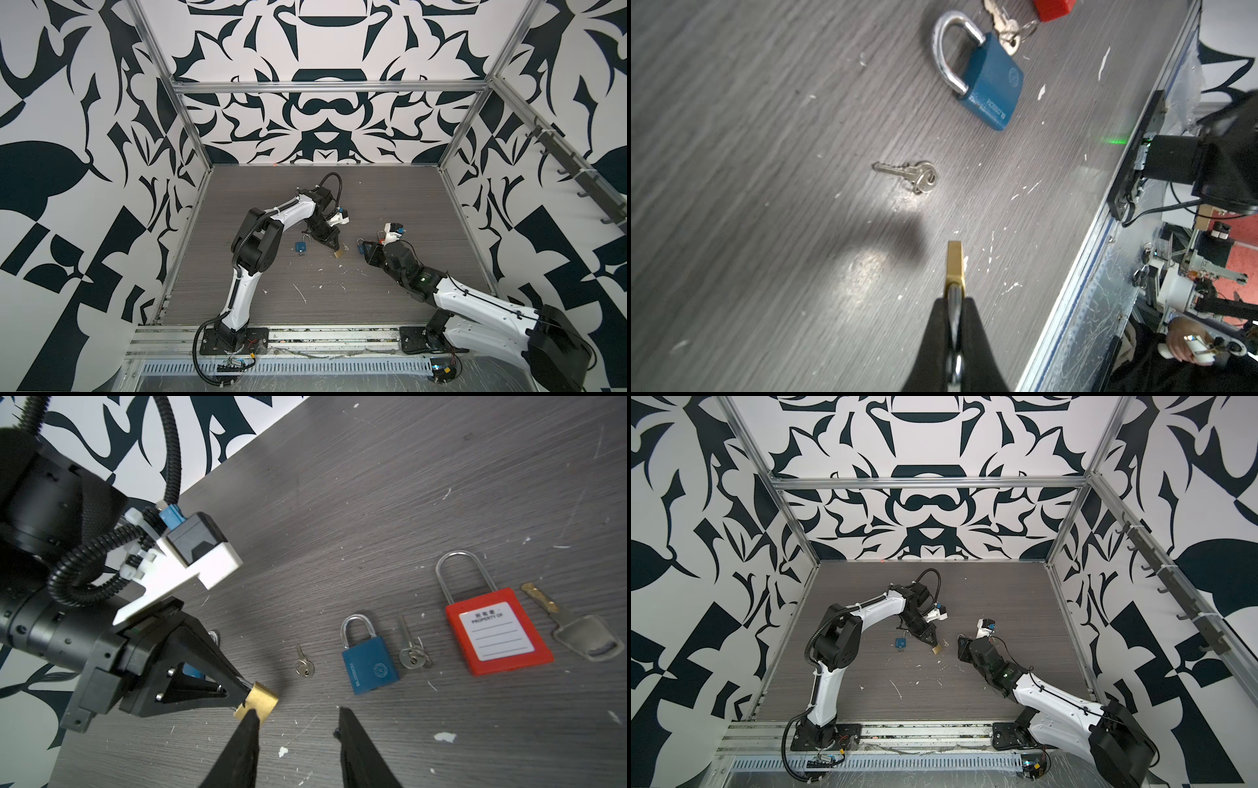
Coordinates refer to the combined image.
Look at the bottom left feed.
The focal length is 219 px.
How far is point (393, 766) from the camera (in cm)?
15.9
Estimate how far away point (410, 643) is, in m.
0.178
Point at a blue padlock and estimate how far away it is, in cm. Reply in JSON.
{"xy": [370, 664], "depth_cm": 17.7}
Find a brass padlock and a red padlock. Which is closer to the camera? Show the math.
Brass padlock: at (260, 700), depth ≈ 19.6 cm
Red padlock: at (499, 630), depth ≈ 13.7 cm
Comparison: 13.7 < 19.6
Closer to the camera: red padlock
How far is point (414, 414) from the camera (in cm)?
26.0
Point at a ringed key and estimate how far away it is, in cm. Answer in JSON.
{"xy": [410, 654], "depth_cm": 17.4}
